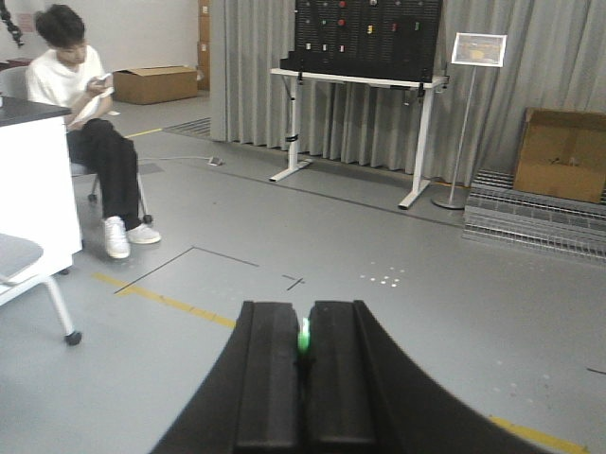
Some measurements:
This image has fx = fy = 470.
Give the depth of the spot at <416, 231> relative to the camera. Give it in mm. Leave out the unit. 2796
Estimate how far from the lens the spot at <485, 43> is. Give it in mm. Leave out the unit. 2833
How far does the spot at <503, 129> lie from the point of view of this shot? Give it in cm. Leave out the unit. 343.8
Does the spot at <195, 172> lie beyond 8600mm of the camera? No
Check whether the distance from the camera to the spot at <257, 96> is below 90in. No
